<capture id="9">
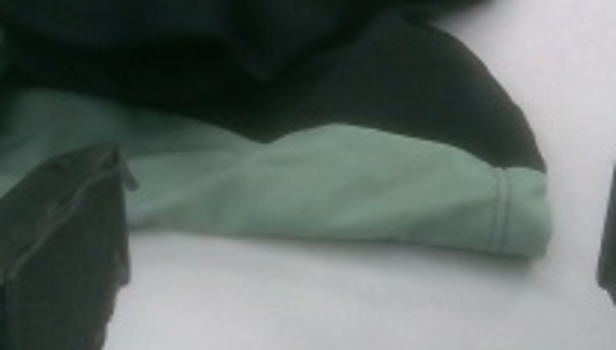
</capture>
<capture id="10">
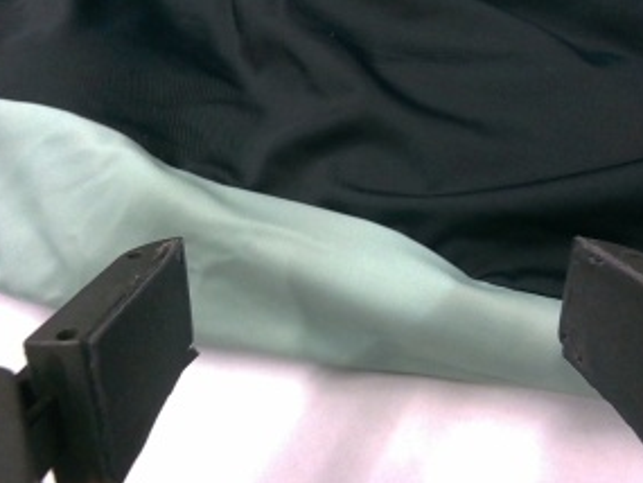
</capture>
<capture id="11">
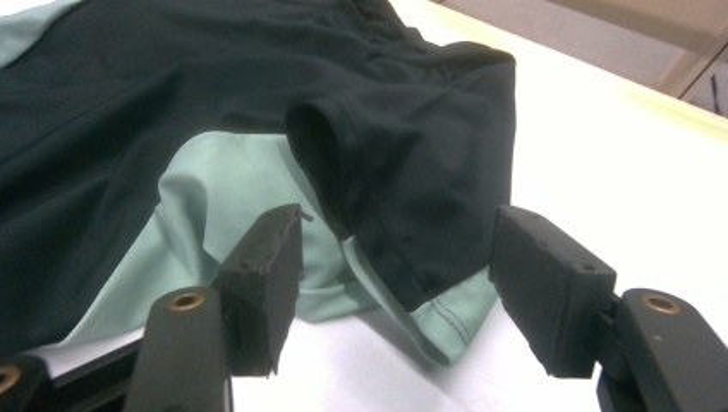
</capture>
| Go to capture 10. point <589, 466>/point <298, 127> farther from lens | Point <298, 127> |
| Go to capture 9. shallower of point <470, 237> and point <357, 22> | Point <470, 237> |
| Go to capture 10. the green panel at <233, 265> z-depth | 147 mm |
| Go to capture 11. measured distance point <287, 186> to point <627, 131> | 264 mm |
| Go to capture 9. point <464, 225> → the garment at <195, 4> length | 112 mm |
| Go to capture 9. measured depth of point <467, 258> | 202 mm |
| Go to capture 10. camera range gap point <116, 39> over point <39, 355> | 125 mm |
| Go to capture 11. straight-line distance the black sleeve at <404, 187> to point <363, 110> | 37 mm |
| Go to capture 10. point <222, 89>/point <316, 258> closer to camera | Point <316, 258> |
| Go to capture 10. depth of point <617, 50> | 165 mm |
